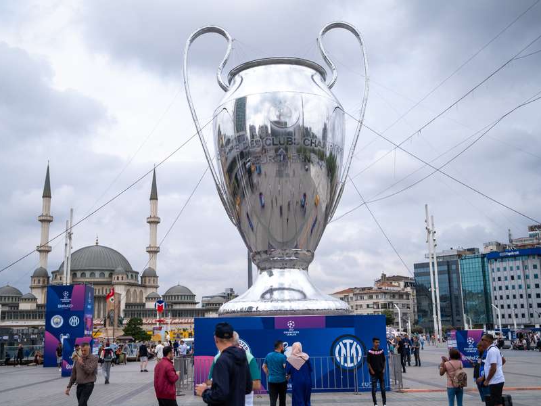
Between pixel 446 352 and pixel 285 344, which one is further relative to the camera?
pixel 446 352

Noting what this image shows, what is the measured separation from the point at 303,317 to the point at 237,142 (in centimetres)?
333

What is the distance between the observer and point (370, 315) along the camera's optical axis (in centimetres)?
1060

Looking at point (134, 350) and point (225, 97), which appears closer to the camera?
point (225, 97)

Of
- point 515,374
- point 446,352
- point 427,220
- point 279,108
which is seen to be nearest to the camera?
point 279,108

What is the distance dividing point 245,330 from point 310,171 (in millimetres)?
3122

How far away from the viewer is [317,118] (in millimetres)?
9670

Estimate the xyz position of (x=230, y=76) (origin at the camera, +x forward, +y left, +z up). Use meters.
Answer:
(10.73, 0.78, 2.45)

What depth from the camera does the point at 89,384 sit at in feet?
23.8

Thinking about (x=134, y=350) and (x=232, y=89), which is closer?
(x=232, y=89)

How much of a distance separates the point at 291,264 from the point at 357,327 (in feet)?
6.00

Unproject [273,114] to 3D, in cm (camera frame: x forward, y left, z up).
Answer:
(949, -5, 153)

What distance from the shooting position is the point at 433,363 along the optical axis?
21182 millimetres

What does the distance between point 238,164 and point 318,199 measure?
1581mm

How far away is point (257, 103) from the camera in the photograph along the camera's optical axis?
9575mm

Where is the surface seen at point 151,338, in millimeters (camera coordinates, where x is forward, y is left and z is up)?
(73275, 15907, -18068)

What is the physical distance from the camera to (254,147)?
9535mm

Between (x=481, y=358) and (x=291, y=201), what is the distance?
13.3 ft

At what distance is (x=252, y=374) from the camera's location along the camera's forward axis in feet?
15.0

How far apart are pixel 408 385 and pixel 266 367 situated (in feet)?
20.2

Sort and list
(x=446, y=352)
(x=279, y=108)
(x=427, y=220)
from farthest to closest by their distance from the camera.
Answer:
(x=427, y=220) → (x=446, y=352) → (x=279, y=108)

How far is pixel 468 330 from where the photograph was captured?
17.5 meters

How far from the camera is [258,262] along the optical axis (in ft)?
33.5
